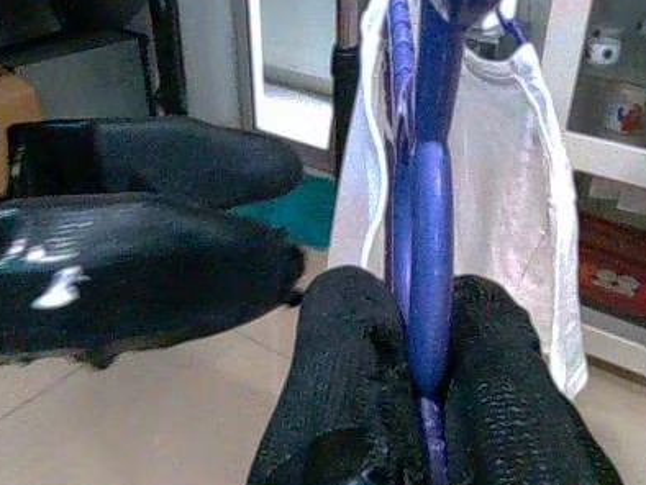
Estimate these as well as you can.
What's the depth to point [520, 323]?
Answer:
approximately 0.082 m
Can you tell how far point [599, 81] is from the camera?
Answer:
approximately 1.059 m
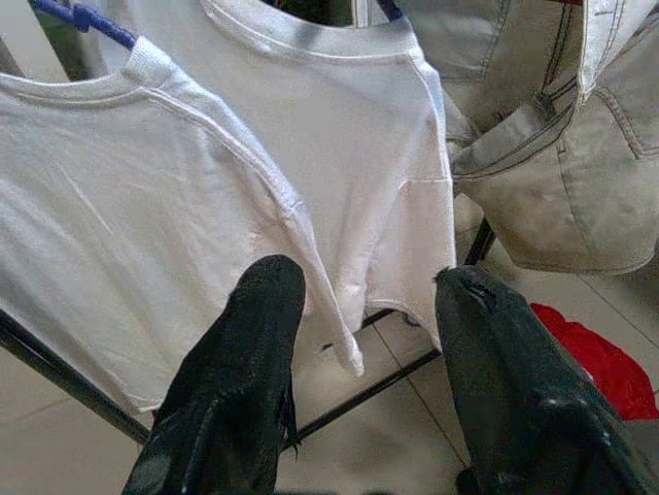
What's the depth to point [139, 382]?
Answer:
approximately 0.469 m
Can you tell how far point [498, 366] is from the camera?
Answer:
approximately 0.068 m
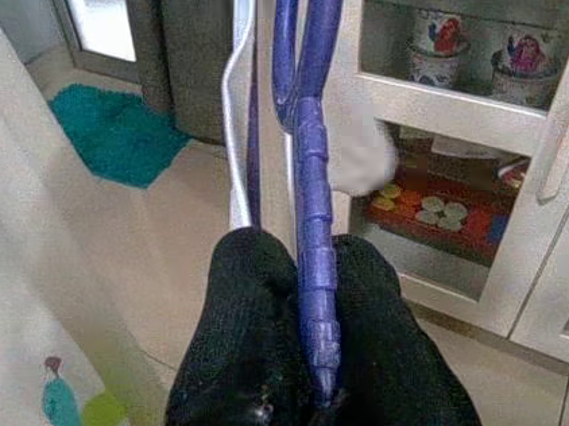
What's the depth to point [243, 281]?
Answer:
approximately 0.074 m
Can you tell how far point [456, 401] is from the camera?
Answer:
approximately 0.066 m
